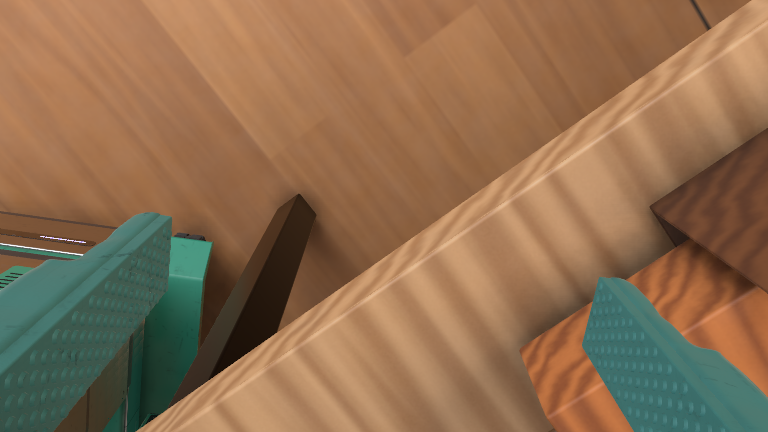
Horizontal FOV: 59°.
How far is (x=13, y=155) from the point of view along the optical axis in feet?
3.751

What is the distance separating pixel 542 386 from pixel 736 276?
0.105 metres

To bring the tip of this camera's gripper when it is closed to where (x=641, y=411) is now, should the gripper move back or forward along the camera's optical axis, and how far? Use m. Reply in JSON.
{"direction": "back", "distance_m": 0.043}

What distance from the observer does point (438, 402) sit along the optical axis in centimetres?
41.5

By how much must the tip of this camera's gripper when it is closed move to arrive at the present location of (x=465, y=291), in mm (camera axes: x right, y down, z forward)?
(48, 23, 187)

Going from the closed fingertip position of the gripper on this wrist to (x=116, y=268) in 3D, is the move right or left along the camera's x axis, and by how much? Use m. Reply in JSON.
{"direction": "left", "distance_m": 0.062}

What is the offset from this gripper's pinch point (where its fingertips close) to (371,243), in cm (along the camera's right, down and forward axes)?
(-2.1, 2.8, 98.0)

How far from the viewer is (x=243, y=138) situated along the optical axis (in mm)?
1135

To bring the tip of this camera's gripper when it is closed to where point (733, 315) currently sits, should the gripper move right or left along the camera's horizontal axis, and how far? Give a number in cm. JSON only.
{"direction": "right", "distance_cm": 15.6}

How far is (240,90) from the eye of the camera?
111.3 cm

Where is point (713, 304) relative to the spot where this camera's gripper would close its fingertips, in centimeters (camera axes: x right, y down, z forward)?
(15.0, 2.0, 10.1)

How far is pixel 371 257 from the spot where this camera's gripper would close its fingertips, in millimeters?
989

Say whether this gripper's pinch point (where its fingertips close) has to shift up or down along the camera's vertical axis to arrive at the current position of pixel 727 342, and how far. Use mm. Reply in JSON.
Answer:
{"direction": "down", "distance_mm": 37}

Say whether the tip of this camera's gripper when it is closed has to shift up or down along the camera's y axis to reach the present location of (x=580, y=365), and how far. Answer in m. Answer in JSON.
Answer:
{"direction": "down", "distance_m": 0.053}

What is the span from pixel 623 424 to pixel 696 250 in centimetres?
10.0

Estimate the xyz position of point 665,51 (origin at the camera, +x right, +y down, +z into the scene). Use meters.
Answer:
(0.454, -0.265, 1.096)

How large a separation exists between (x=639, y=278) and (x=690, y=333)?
0.062 metres

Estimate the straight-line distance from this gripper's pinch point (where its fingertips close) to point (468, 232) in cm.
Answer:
18.4

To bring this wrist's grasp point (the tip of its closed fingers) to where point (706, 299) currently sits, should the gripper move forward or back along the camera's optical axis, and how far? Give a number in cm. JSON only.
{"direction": "forward", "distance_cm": 10.7}

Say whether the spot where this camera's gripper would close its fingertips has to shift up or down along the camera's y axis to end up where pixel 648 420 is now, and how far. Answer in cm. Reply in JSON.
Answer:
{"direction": "down", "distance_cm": 2.8}
